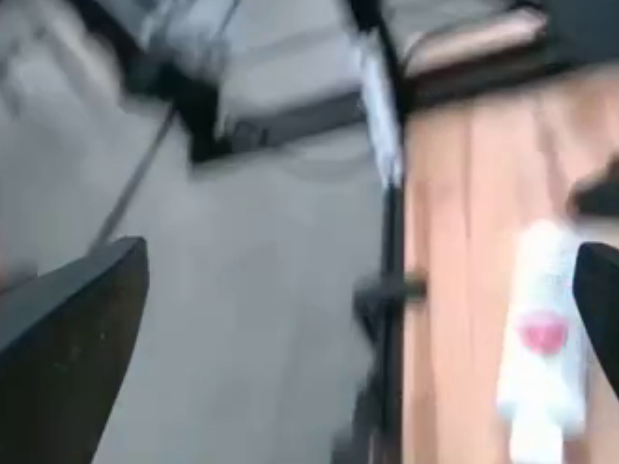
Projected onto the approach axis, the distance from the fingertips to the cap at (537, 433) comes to 6 inches.
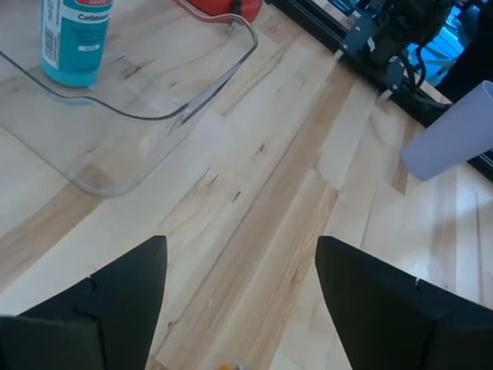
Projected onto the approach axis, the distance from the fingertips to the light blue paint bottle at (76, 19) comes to 7 inches.
